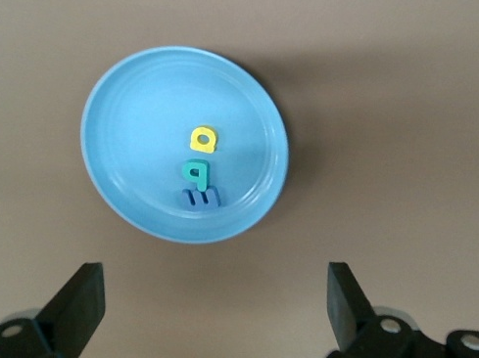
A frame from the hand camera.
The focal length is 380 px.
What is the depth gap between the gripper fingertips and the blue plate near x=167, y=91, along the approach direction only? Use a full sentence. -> The blue plate lies ahead of the gripper tips, along the gripper axis, by 0.197 metres.
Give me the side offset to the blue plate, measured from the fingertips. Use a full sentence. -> The lateral shift required before the jaws line up with the blue plate is 0.059 metres left.
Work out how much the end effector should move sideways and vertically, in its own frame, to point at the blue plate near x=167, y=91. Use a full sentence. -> To line the gripper up with the blue plate near x=167, y=91 in its own frame, it should move 0.059 metres left and 0.079 metres up.
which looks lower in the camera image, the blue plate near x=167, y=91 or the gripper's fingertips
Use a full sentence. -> In the camera image, the gripper's fingertips appear lower than the blue plate near x=167, y=91.
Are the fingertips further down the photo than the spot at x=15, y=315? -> No.
